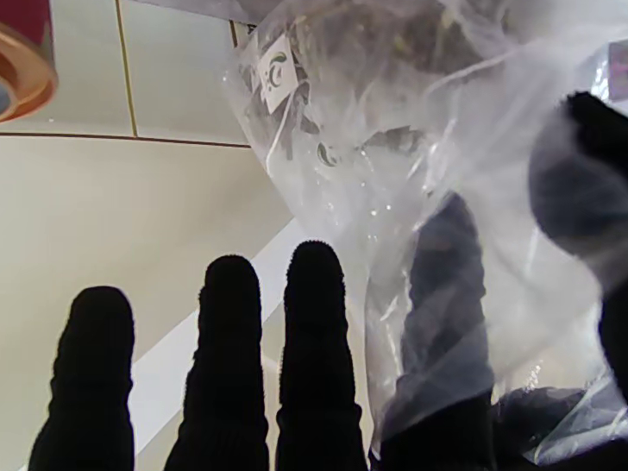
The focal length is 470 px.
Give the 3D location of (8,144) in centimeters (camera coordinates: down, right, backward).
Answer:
(-6.7, -22.3, -35.1)

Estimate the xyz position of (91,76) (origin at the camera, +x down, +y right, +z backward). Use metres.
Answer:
(-0.128, -0.178, -0.381)

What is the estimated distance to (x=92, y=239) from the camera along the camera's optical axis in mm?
375

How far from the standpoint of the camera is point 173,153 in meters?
0.417

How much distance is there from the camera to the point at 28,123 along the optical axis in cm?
35.7

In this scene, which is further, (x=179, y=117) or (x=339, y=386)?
(x=179, y=117)

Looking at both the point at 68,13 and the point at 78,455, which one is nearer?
the point at 78,455

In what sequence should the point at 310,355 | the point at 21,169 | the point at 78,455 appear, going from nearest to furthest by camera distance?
1. the point at 78,455
2. the point at 310,355
3. the point at 21,169

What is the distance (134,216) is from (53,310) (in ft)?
0.300

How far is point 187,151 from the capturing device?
425 mm

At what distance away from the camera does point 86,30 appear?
381mm

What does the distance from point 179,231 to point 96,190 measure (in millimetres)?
73

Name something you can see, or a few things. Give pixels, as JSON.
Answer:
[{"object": "bag", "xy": [491, 163]}]

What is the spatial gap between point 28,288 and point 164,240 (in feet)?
0.337

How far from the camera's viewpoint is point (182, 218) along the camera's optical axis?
41.5 centimetres

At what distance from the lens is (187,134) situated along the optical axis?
424mm

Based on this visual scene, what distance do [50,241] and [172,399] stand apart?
0.153 m

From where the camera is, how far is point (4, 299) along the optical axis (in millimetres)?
340
